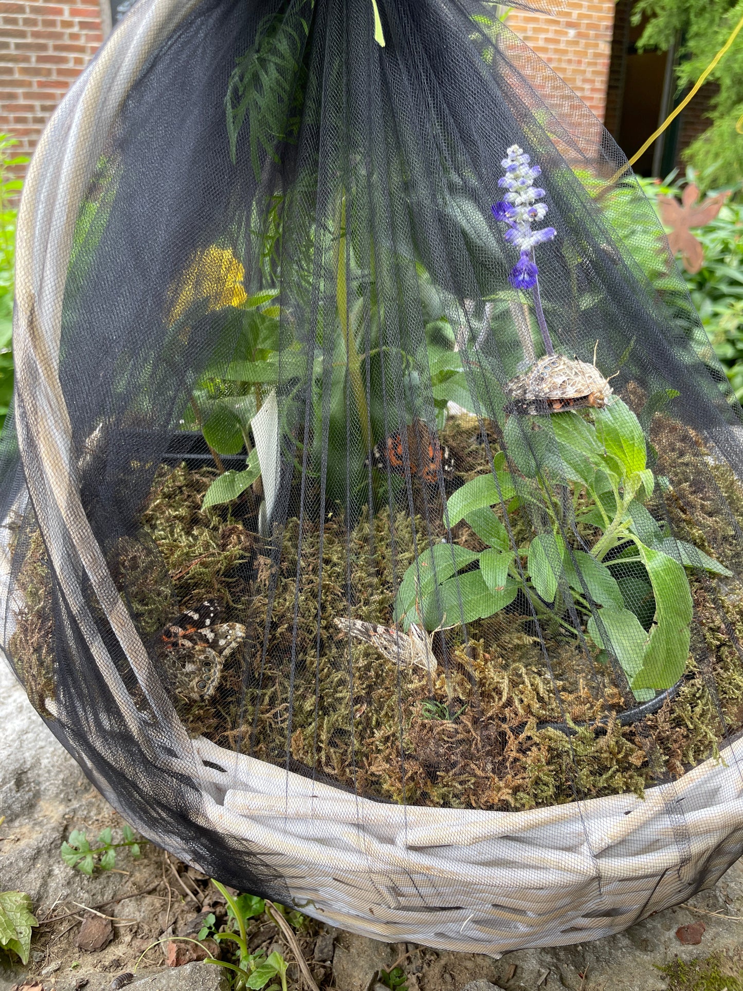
What distance separates the painted lady butterfly at column 199, row 650 from the camera?
388mm

I'm wondering how far the flower stem at column 541, row 314 is from the painted lady butterfly at column 199, row 650.
188mm

Estimate the distance between the camera and the flower stem at column 541, row 314.
382mm

Estimate how far from the lens the broad green leaf at column 667, row 622 is.
366mm

